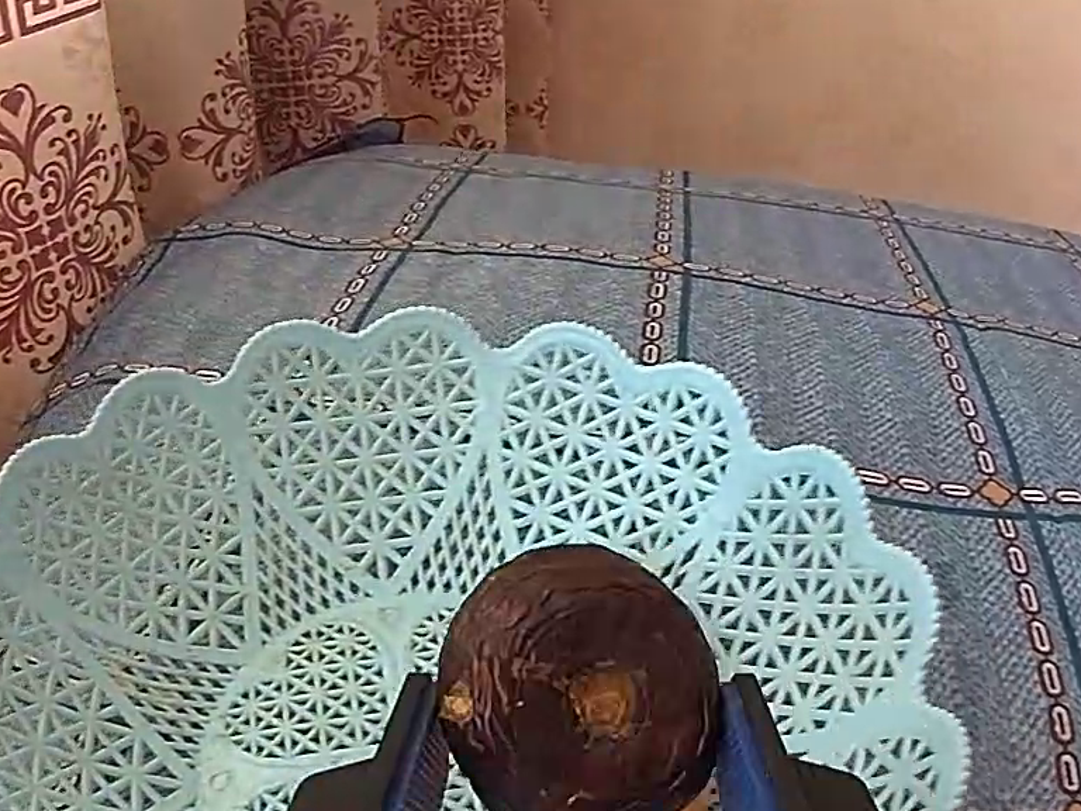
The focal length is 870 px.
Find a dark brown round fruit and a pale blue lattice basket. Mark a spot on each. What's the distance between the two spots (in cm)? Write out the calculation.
Dark brown round fruit: at (572, 676), depth ≈ 10.8 cm
Pale blue lattice basket: at (197, 606), depth ≈ 20.8 cm
Difference across the image ≈ 9.7 cm
Depth difference = 20.8 − 10.8 = 10.0 cm
Total distance = √(difference across the image² + depth difference²) = √(9.7² + 10.0²) = 13.9 cm
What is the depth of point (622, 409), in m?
0.232
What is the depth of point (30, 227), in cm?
31.3
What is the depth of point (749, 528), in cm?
21.1
